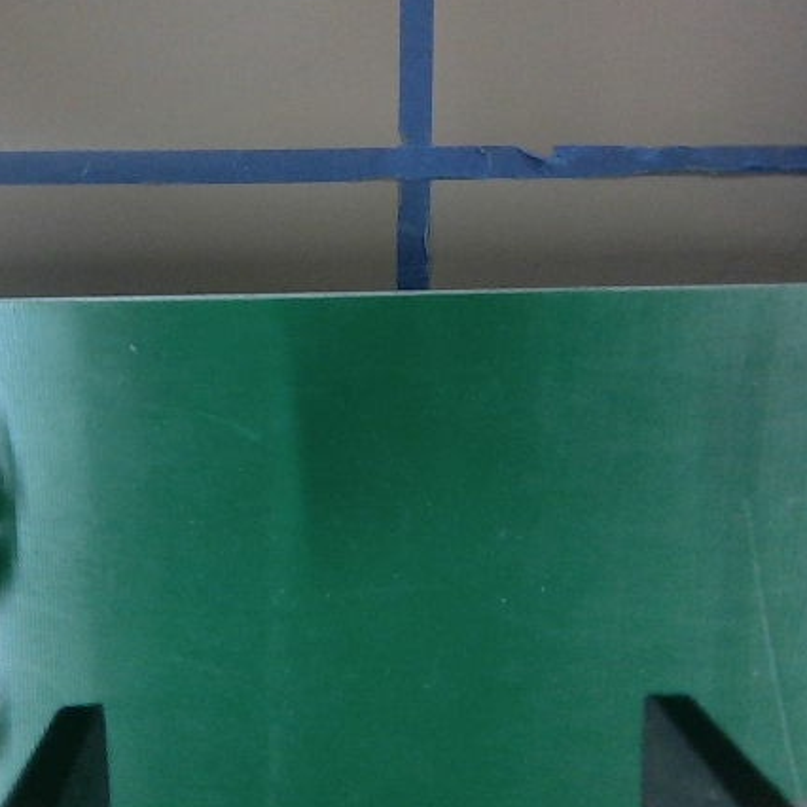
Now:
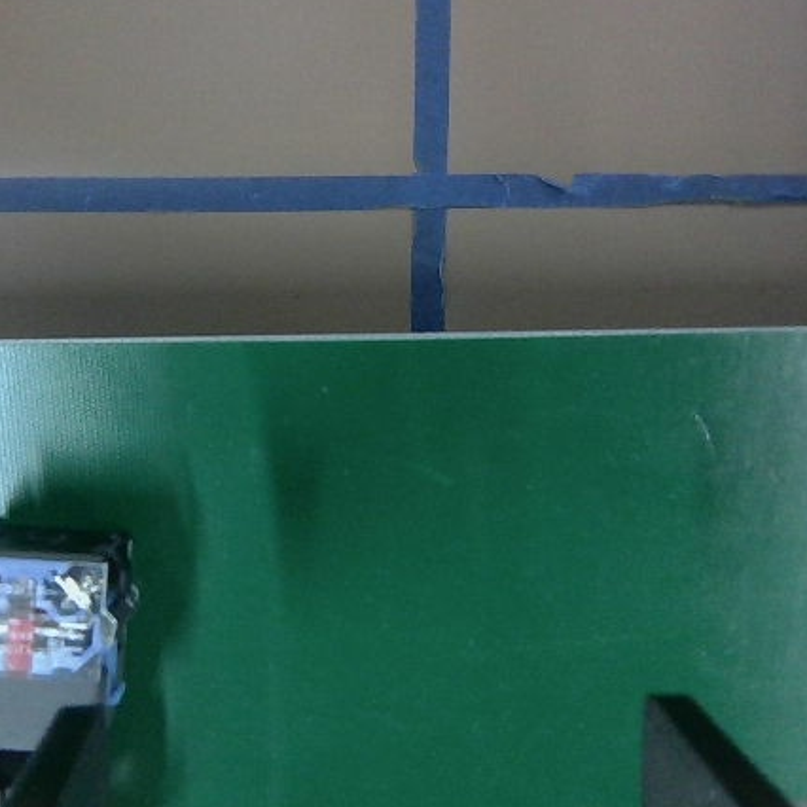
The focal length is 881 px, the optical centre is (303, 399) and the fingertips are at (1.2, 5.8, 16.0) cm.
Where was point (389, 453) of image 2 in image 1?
[382, 412]
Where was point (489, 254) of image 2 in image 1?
[473, 224]
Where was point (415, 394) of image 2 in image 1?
[406, 353]
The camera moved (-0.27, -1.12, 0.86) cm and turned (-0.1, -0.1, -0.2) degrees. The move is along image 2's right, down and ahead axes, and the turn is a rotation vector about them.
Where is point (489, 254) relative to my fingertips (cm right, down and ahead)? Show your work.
In image 1: (473, 224)
Lens distortion: small
Corrected for the turn = (473, 224) rotated by (0.1, 0.1, 0.2) degrees = (475, 223)
Shift in y = 223 - 254 = -31 px
Pixels from centre = 223 - 399 = -176 px
Depth = (focal length * move down - pixels from centre * move ahead) / shift = (881 * (-1.12) - (-176) * 0.86) / (-31) = (-986.72 - (-151.36)) / (-31) = -835.36 / (-31) = 26.9 cm
Right of the camera = (x - centre x) * depth / focal length = (489 - 303) * 26.9 / 881 = 5.7 cm
Down from the camera = (y - centre y) * depth / focal length = (254 - 399) * 26.9 / 881 = -4.4 cm
From the fingertips = (right, down, depth) - fingertips = (5.7, -4.4, 26.9) - (1.2, 5.8, 16.0) = (4.5, -10.2, 10.9) cm
Between the fingers? no
